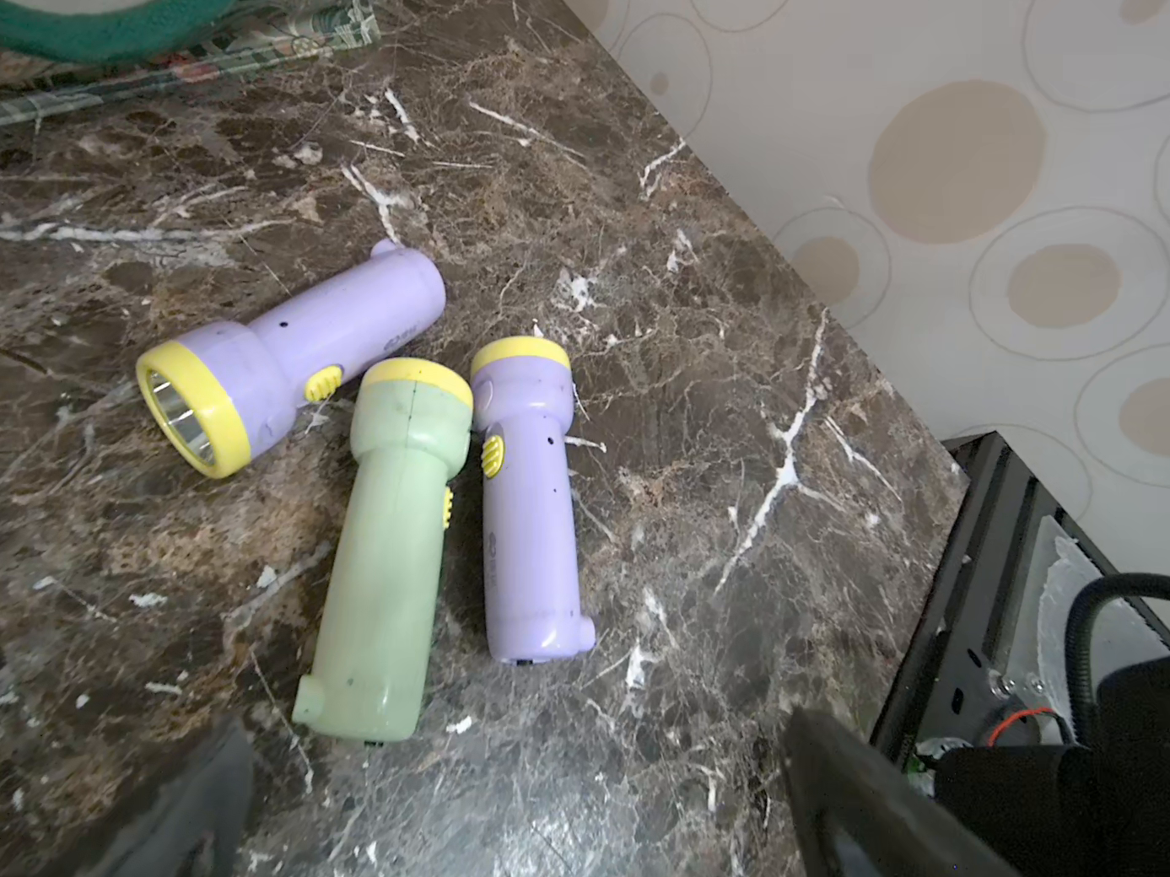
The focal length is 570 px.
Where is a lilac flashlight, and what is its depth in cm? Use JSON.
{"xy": [520, 367], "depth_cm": 23.4}
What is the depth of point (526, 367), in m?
0.234
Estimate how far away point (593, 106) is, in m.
0.428
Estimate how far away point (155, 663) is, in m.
0.179
